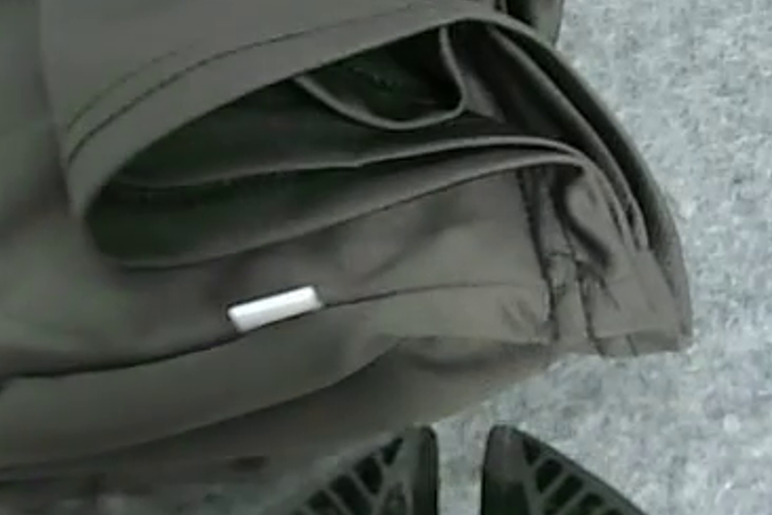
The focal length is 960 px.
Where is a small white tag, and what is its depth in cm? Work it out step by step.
Position in the image: (271, 307)
Edges: (229, 321), (317, 297)
Apparent size = sqrt((317 - 229)**2 + (321 - 297)**2) = 91 px
True size ~ 1.4 cm
Distance = focal length * true size / apparent size = 960 * 1.4 / 91 = 14.8 cm
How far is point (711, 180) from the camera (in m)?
0.222
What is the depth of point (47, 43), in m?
0.146
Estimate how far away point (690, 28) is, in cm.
23.4
